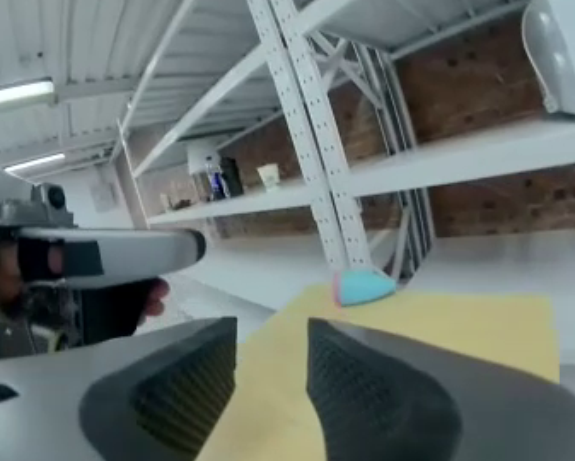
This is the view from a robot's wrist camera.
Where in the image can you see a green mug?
no green mug in this image
Point to a bottle.
(362,289)
